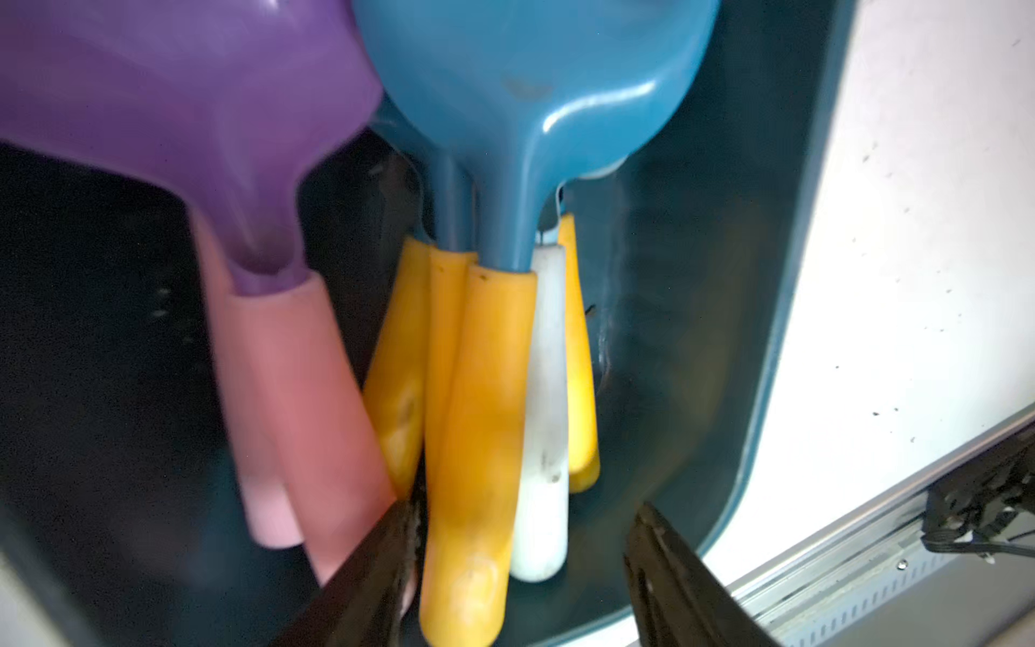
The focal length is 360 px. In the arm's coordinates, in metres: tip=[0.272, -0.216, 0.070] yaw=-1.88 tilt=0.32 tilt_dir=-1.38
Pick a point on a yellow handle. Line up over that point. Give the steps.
Yellow handle: at (480, 461)
Spot straight below the gripper: (519, 522)
Gap right in the image ≈ -0.010 m
Gap up in the image ≈ 0.023 m
Image right, in the arm's axes = (cos(yaw), sin(yaw)) = (cos(-1.88), sin(-1.88)) = (-0.304, -0.953)
Image up, in the arm's axes = (-sin(yaw), cos(yaw)) = (0.953, -0.304)
Move = gap right · image right + gap up · image up = -0.010 · (-0.304, -0.953) + 0.023 · (0.953, -0.304) = (0.025, 0.003) m
New position = tip + move = (0.272, -0.216) + (0.025, 0.003) = (0.297, -0.213) m
Length of the move = √(0.025² + 0.003²) = 0.025 m
Lined up before the move (within 0.02 m)? 0.025 ≥ 0.02, so no
